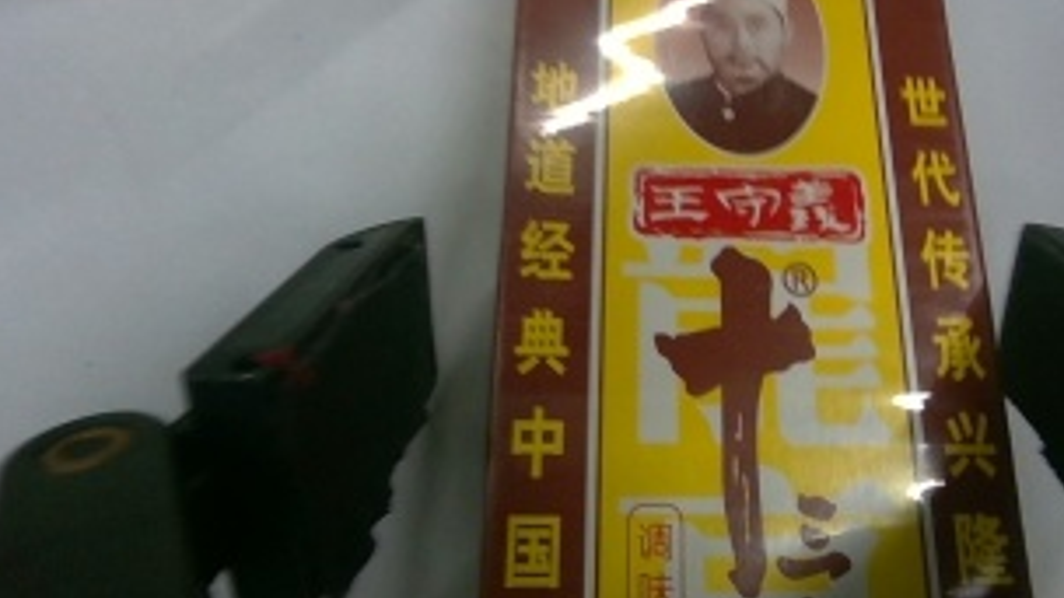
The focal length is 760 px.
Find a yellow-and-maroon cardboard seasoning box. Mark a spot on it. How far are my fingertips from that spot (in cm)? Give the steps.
Where the fingertips would meet: at (712, 292), depth ≈ 11.4 cm
Yellow-and-maroon cardboard seasoning box: at (754, 501), depth ≈ 8.1 cm
Forward = object depth − fingertip depth = 8.1 − 11.4 = -3.3 cm
Right of the fingertips ≈ 0.2 cm
Down from the fingertips ≈ 2.0 cm
Total distance = √(forward² + right² + down²) = √((-3.3)² + 0.2² + 2.0²) = 3.9 cm
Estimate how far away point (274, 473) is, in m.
0.063
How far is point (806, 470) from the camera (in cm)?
8.2
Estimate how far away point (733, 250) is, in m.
0.090
